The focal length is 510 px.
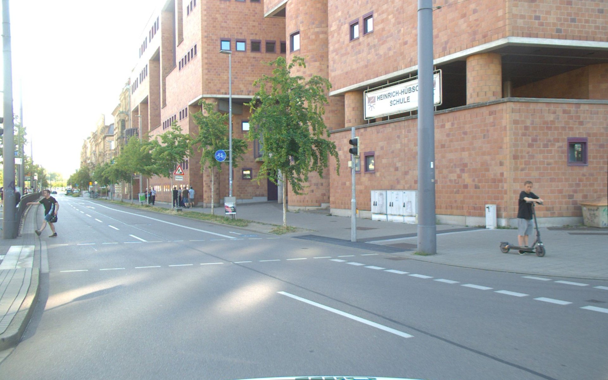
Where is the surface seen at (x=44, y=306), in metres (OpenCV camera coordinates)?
(-3.79, 1.63, 7.34)

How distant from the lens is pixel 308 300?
773cm

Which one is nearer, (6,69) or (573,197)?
(6,69)

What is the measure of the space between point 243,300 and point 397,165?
1692 centimetres

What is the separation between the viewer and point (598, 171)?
19186 mm

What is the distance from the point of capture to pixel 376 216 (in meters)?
24.5

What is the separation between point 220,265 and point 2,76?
10.4m

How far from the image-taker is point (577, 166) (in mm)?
19000

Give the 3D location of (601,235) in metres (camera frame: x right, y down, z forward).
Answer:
(9.13, 1.45, 15.98)

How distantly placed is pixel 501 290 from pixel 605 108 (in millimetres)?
14185

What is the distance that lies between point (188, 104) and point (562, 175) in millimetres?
32997

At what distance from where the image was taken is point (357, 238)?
54.3ft

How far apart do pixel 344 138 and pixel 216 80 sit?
16883 mm

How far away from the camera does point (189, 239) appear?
63.8 feet

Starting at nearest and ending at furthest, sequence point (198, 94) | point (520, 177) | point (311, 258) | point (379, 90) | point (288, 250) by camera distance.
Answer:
point (311, 258), point (288, 250), point (520, 177), point (379, 90), point (198, 94)

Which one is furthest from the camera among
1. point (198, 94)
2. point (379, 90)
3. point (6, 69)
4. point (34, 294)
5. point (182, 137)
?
point (182, 137)

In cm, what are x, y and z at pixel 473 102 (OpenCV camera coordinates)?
(646, -316, 2008)

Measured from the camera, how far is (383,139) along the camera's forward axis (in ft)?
80.8

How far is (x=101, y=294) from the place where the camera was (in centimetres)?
821

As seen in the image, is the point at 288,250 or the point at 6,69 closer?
the point at 288,250

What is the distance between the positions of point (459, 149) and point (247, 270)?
40.5ft

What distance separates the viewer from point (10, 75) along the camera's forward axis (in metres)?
16.5

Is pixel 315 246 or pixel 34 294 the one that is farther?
pixel 315 246
